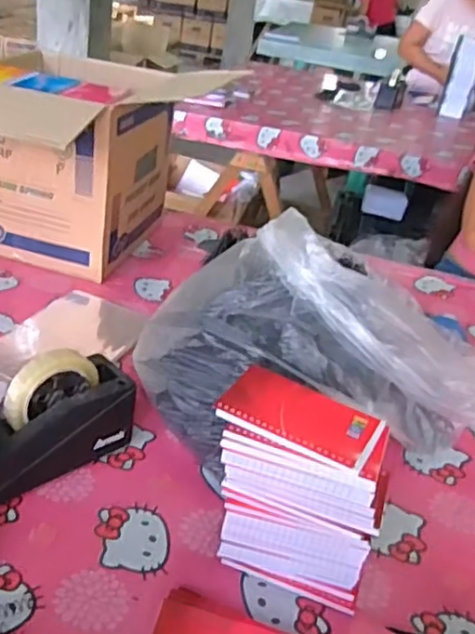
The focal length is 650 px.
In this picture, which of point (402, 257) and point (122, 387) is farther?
point (402, 257)

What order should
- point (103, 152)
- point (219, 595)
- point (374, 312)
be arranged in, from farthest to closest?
point (103, 152), point (374, 312), point (219, 595)

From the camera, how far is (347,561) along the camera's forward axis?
616 millimetres

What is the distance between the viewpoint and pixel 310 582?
2.123 feet

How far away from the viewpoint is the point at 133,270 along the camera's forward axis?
1.179 m

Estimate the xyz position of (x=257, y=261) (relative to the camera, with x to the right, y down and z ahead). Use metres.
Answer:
(0.021, -0.063, 0.758)

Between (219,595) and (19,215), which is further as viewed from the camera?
(19,215)

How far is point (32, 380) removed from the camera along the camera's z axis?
670 mm

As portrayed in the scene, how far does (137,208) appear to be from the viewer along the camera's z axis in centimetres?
118.8

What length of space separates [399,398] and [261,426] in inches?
10.65

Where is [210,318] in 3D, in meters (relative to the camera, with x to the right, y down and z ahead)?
(-0.031, 0.002, 0.734)

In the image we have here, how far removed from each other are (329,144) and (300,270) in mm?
1708

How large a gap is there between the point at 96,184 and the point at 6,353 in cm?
30.4

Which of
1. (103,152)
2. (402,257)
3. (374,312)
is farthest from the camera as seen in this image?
(402,257)

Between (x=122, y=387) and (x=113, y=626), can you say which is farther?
(x=122, y=387)

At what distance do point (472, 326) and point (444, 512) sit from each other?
51.1 centimetres

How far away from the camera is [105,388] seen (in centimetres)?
72.0

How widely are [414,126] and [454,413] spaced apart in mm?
2166

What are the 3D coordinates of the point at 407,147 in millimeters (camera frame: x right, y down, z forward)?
(599, -603, 2411)

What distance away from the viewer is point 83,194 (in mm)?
1040

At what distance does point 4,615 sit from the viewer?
564mm

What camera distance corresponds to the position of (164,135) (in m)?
1.234

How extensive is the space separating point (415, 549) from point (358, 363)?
20.9cm
